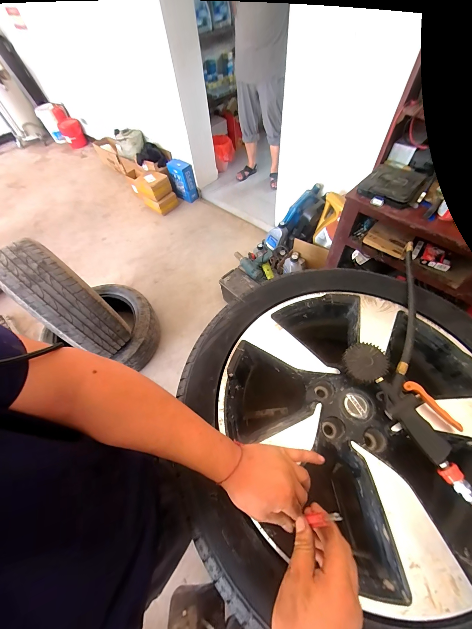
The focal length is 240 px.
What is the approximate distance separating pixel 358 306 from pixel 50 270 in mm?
1085

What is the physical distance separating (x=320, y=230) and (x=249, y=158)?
4.374 ft

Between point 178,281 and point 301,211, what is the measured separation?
967 millimetres

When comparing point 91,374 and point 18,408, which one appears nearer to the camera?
point 18,408

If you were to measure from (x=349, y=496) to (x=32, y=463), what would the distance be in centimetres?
57.8

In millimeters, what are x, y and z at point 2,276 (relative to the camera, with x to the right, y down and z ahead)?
(-880, -143, 896)

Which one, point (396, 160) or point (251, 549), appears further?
point (396, 160)

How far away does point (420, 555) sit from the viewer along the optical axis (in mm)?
311

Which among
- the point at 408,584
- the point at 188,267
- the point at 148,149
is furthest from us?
the point at 148,149

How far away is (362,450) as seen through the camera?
1.262 feet

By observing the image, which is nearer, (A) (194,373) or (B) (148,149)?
(A) (194,373)

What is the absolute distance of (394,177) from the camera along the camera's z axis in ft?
2.937

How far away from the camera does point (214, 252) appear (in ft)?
6.056

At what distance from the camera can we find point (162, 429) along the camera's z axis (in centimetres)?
29.2

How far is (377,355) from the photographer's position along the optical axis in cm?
42.9

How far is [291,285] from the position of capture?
0.560 metres

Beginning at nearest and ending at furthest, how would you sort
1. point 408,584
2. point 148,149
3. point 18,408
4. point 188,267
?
point 18,408 < point 408,584 < point 188,267 < point 148,149

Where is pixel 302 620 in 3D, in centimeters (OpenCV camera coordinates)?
(6.2, 28.6, 22.2)

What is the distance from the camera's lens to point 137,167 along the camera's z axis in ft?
7.245

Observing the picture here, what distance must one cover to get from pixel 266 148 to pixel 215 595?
2883 mm

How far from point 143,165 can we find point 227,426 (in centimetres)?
248.7

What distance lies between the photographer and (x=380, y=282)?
0.534 metres

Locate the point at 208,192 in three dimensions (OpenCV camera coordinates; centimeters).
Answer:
(-27.7, -123.8, 240.5)
